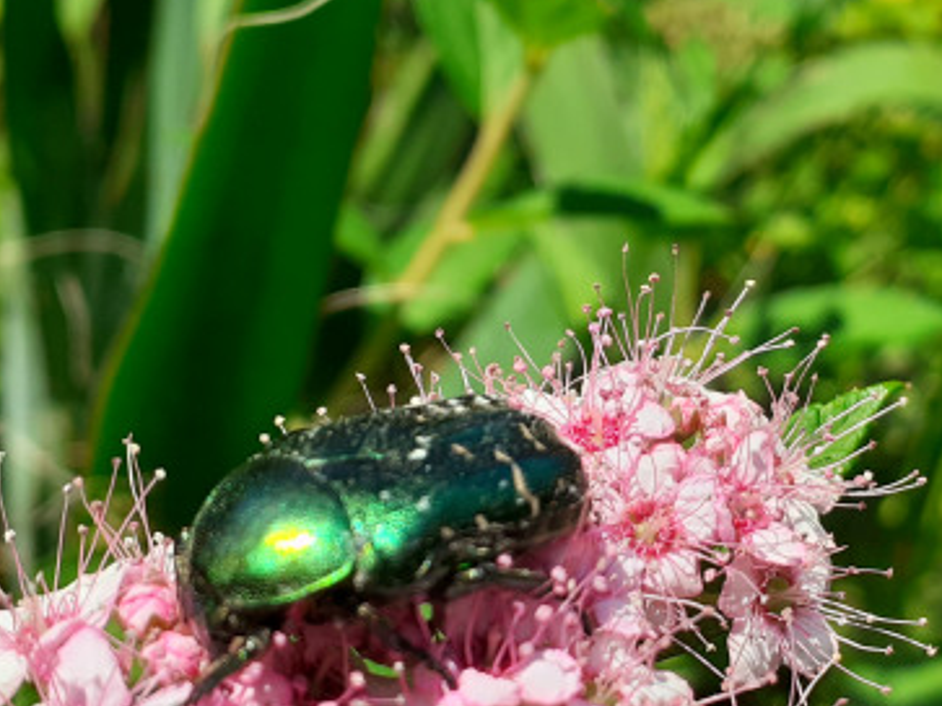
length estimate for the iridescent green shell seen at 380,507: 1.8cm
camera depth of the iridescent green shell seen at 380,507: 8.8cm
